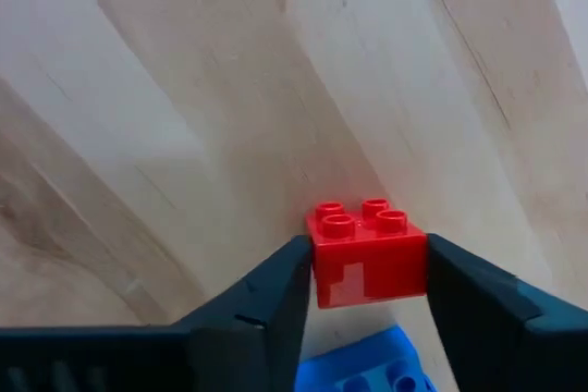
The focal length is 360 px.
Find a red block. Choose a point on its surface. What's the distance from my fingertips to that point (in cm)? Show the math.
Where the fingertips would meet: pixel (375, 255), depth ≈ 10.9 cm
Red block: pixel (365, 261), depth ≈ 9.9 cm
Forward = object depth - fingertip depth = 9.9 - 10.9 = -1.0 cm
Right of the fingertips ≈ -0.4 cm
Down from the fingertips ≈ 0.0 cm
Straight-line distance = √(forward² + right² + down²) = √((-1.0)² + (-0.4)² + 0.0²) = 1.1 cm
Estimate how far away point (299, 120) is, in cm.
12.2
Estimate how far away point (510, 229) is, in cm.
14.8
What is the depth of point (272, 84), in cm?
11.8
